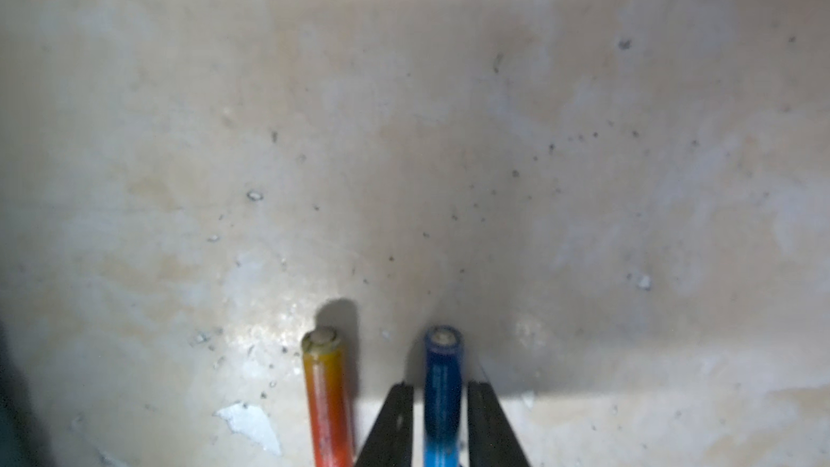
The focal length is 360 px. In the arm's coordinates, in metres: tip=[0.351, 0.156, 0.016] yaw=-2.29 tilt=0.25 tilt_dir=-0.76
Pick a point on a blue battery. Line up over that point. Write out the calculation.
Blue battery: pixel (442, 409)
Going straight down, the gripper lands at: (425, 407)
Gap right in the image ≈ 0.005 m
Gap up in the image ≈ 0.003 m
Image right, in the arm's axes = (cos(yaw), sin(yaw)) = (cos(-2.29), sin(-2.29)) = (-0.659, -0.752)
Image up, in the arm's axes = (-sin(yaw), cos(yaw)) = (0.752, -0.659)
Move = gap right * image right + gap up * image up = 0.005 * (-0.659, -0.752) + 0.003 * (0.752, -0.659) = (-0.001, -0.006) m
Goal = tip + move = (0.351, 0.156) + (-0.001, -0.006) = (0.350, 0.150) m
Length of the move = sqrt((-0.001)^2 + (-0.006)^2) = 0.006 m
Lined up before moving (within 0.02 m)? 0.006 < 0.02, so yes
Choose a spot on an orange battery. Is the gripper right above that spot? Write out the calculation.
Orange battery: pixel (327, 414)
Going straight down, the gripper lands at: (425, 407)
Gap right in the image ≈ -0.024 m
Gap up in the image ≈ 0.003 m
Image right, in the arm's axes = (cos(yaw), sin(yaw)) = (cos(-2.29), sin(-2.29)) = (-0.659, -0.752)
Image up, in the arm's axes = (-sin(yaw), cos(yaw)) = (0.752, -0.659)
Move = gap right * image right + gap up * image up = -0.024 * (-0.659, -0.752) + 0.003 * (0.752, -0.659) = (0.018, 0.016) m
Goal = tip + move = (0.351, 0.156) + (0.018, 0.016) = (0.369, 0.172) m
Length of the move = sqrt(0.018^2 + 0.016^2) = 0.024 m
Lined up (within 0.02 m)? 0.024 >= 0.02, so no
